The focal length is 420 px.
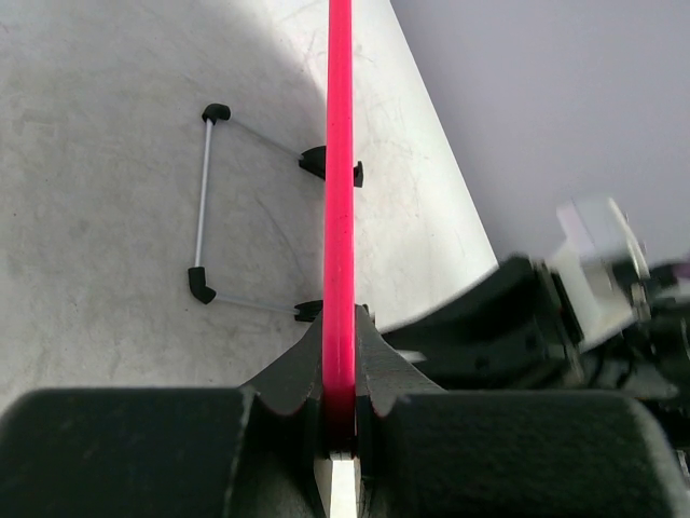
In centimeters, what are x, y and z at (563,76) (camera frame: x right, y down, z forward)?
(35.1, -30.8, 68.0)

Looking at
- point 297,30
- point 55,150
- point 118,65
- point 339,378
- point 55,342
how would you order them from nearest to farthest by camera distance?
point 339,378 < point 55,342 < point 55,150 < point 118,65 < point 297,30

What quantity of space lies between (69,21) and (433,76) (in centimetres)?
63.0

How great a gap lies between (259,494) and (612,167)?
830 millimetres

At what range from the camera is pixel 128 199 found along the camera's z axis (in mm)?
260

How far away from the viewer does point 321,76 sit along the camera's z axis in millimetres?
472

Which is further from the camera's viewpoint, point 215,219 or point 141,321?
point 215,219

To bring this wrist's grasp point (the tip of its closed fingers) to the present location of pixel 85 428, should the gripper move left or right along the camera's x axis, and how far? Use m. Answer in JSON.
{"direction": "left", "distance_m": 0.018}

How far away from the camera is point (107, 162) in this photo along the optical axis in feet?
0.84

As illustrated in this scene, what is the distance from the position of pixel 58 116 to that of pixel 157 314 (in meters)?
0.13

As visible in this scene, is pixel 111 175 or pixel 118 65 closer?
pixel 111 175

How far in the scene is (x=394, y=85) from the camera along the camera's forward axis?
0.63m

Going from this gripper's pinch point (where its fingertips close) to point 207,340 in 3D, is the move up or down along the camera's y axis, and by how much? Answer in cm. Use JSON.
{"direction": "down", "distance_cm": 3.2}

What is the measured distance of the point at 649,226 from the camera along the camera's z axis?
729 mm

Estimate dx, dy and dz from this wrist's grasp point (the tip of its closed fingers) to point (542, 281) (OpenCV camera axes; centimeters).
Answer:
(11.9, -0.8, 10.2)

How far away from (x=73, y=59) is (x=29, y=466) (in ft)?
0.98

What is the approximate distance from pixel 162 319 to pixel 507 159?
0.69 m

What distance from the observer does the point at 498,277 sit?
0.27 meters

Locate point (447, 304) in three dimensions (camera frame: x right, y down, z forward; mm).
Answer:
(68, 26, 285)

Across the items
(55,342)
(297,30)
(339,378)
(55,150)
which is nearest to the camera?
(339,378)

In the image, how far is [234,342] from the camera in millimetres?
296

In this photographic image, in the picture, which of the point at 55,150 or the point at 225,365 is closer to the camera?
the point at 55,150

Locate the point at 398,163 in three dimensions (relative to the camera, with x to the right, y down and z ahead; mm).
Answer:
(69, -139, 575)

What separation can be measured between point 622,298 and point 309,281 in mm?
238

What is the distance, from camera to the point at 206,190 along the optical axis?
309 mm

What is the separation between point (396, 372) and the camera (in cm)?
8.7

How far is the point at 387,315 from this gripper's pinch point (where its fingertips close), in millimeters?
316
